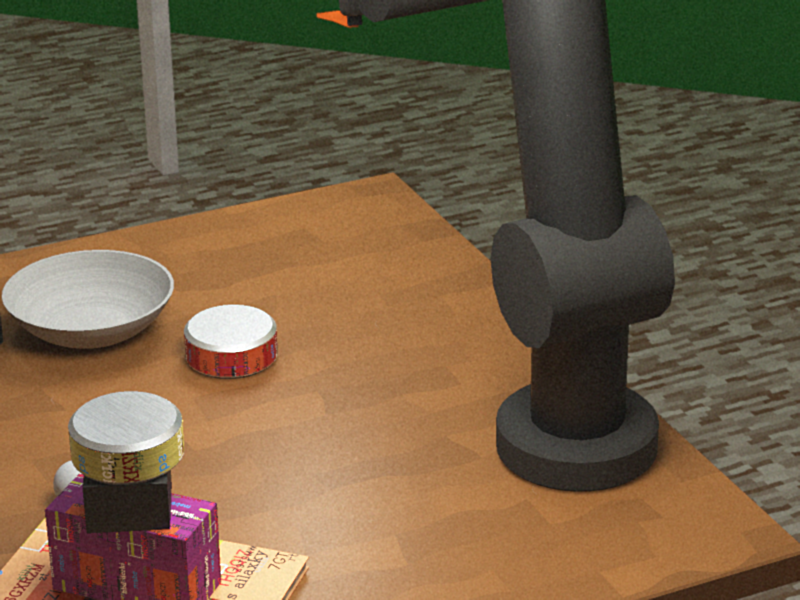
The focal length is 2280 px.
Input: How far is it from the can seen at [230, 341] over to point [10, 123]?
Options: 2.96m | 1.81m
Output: 2.96m
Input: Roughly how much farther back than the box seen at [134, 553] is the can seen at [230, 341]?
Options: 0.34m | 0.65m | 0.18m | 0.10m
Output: 0.34m
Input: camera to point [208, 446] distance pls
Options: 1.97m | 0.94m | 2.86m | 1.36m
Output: 1.97m
